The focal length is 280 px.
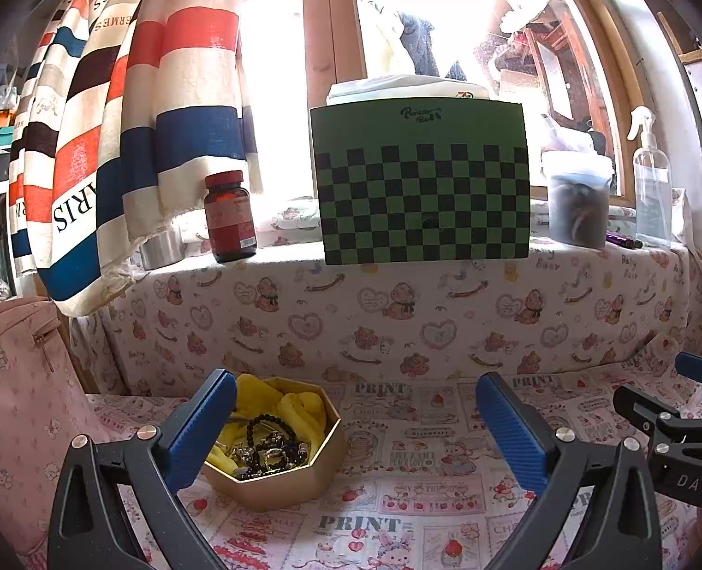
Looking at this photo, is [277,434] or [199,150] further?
[199,150]

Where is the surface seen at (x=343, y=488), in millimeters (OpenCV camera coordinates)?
(-6, 148, 168)

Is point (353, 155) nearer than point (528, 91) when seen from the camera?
Yes

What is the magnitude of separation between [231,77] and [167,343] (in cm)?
35.2

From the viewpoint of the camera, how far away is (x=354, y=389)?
0.288 meters

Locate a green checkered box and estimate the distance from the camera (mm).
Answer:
(420,185), 201 mm

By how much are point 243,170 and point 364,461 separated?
0.327m

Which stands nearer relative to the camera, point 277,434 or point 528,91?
point 277,434

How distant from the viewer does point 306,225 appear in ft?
1.173

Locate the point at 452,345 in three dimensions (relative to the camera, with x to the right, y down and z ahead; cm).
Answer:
(10.1, 6.0, 26.5)

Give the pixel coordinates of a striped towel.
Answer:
(102, 135)

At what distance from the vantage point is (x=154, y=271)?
0.319 m

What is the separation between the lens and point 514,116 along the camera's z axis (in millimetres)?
167

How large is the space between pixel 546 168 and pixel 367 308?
10.35 inches

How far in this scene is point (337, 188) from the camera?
0.693ft

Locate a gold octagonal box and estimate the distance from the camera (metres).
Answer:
(282,478), 0.146 metres

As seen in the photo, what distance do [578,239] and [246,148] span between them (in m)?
0.399

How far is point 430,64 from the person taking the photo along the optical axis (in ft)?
1.987

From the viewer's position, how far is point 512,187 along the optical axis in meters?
0.188

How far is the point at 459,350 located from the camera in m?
0.266

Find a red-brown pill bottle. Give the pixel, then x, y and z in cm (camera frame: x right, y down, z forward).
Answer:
(229, 217), at (-13.4, -7.4, 28.6)
